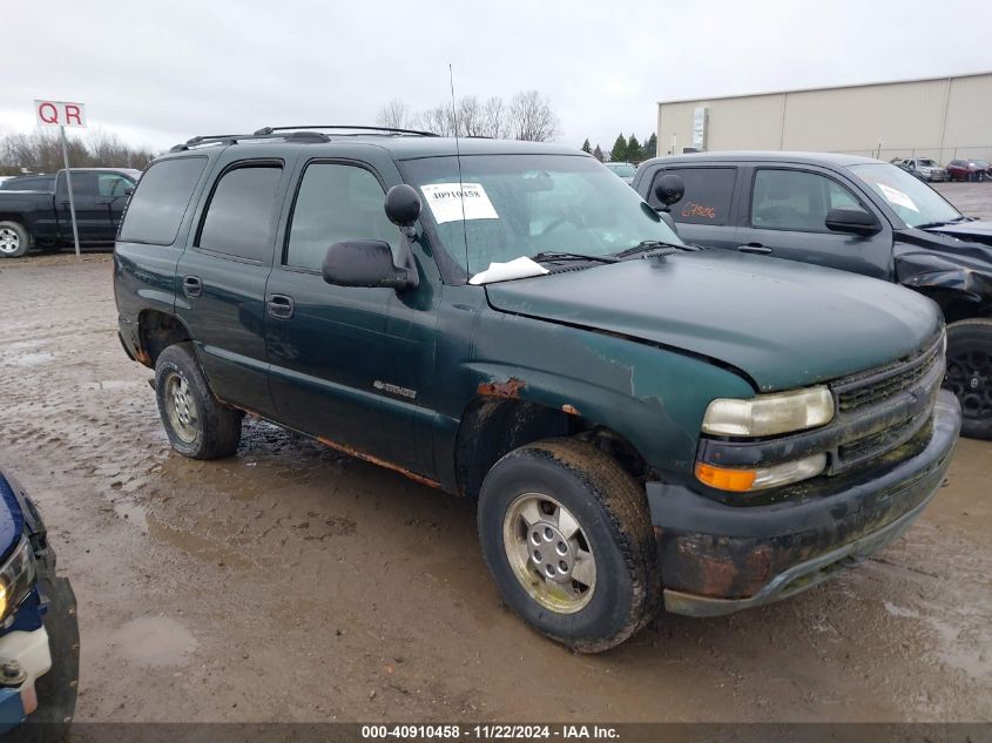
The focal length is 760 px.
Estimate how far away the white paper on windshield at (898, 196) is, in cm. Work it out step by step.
Edge pixels: (877, 184), (918, 211)
Actual size ≈ 35.9 cm
Apparent size = sqrt((918 - 877)^2 + (211 - 184)^2) = 49 px
Distance from the camera = focal length * actual size / apparent size = 760 * 35.9 / 49 = 556.8 cm
